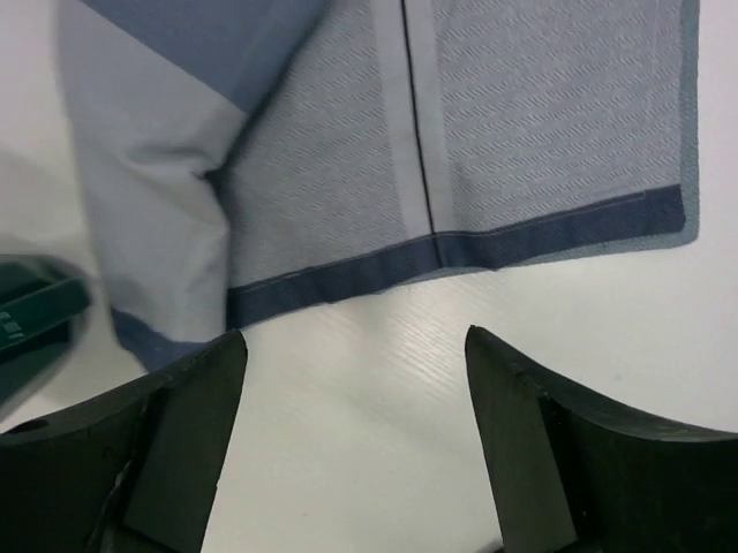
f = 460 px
In terms of depth, which comes first from the camera: the point at (479, 311) or the point at (213, 167)?
the point at (213, 167)
If I'm looking through this camera, how far away is the point at (296, 225)? Roughly is fine.
258mm
How far off is the point at (702, 357) from whoever took this picture? Roughly is fine.
271mm
Estimate depth: the point at (206, 179). Roughly is fine.
247mm
what depth is the point at (130, 501) at
Roughly is fine.
79mm
For this image, is the point at (537, 37) less than 500mm away from the camera? Return a boolean.
true
